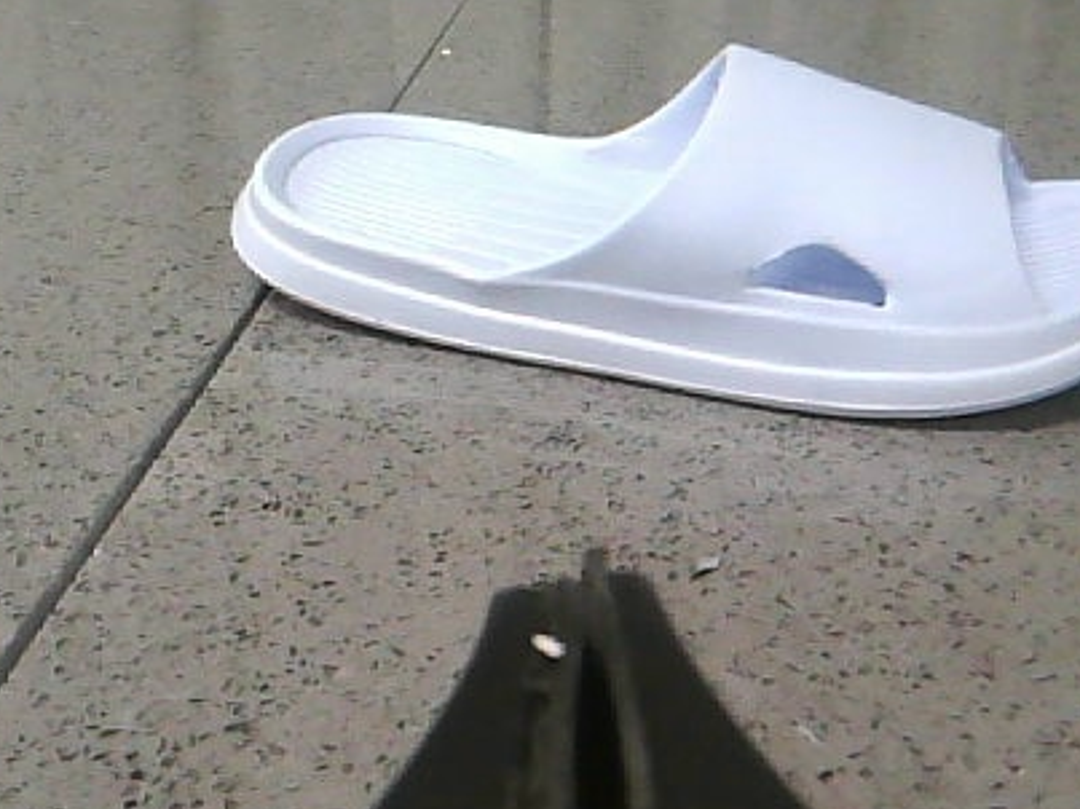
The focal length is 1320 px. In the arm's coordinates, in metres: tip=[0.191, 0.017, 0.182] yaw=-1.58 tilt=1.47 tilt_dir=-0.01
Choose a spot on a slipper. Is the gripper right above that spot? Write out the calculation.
Slipper: pixel (802, 237)
Where the gripper would land: below the image
Error right in the image ≈ 0.053 m
Error up in the image ≈ 0.186 m
Image right, in the arm's axes = (cos(yaw), sin(yaw)) = (cos(-1.58), sin(-1.58)) = (-0.009, -1.000)
Image up, in the arm's axes = (-sin(yaw), cos(yaw)) = (1.000, -0.009)
Move = error right × image right + error up × image up = 0.053 × (-0.009, -1.000) + 0.186 × (1.000, -0.009) = (0.186, -0.055) m
Target = tip + move = (0.191, 0.017) + (0.186, -0.055) = (0.377, -0.038) m
Distance to move = √(0.186² + (-0.055)²) = 0.194 m
Lined up (within 0.02 m)? 0.194 ≥ 0.02, so no
